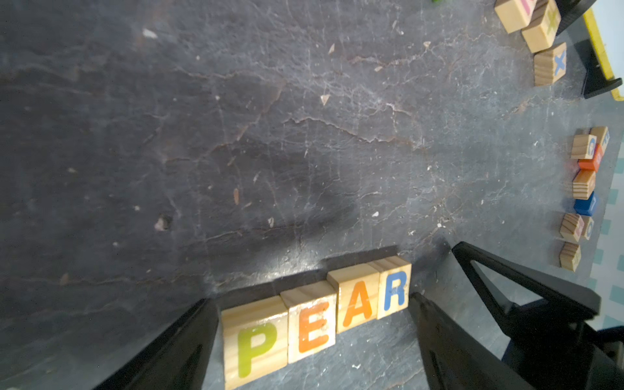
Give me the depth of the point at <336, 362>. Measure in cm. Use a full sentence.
The point at <336, 362> appears at a camera distance of 14.7 cm.

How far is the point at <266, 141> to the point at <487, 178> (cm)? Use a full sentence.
The distance of the point at <266, 141> from the point at <487, 178> is about 21.2 cm.

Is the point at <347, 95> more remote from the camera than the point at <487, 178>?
no

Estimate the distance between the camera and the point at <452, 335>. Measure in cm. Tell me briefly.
The depth of the point at <452, 335> is 7.4 cm.

